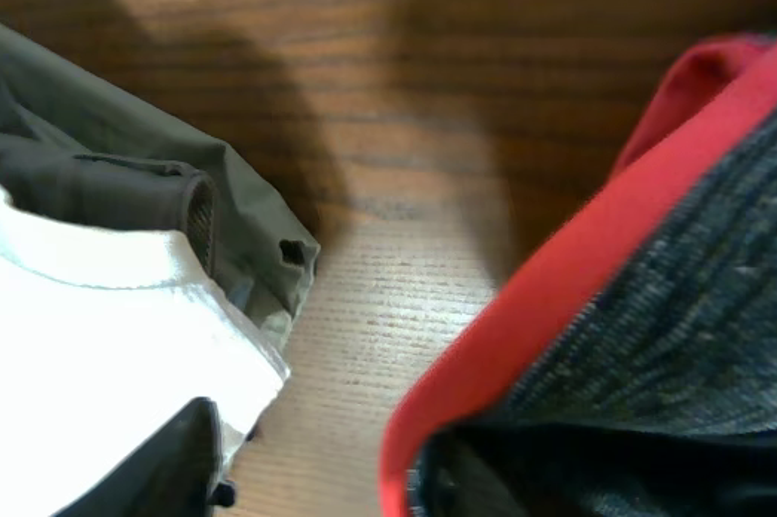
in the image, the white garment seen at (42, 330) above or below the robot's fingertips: above
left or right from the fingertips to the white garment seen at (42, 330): left
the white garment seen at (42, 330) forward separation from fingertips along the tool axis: 1.3 in
